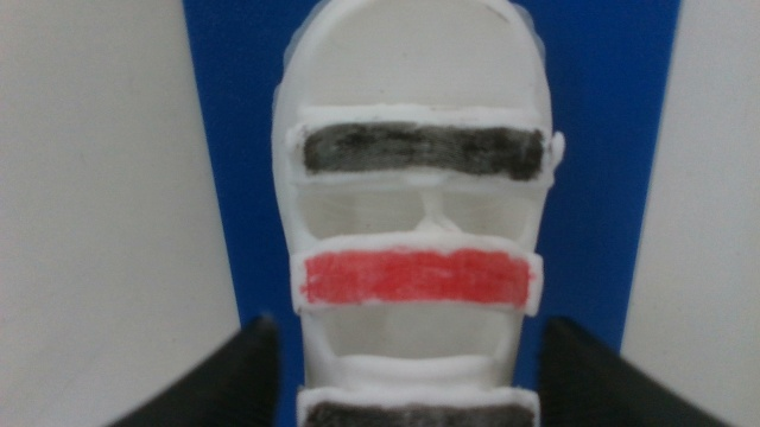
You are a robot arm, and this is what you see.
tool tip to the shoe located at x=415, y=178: 51 millimetres
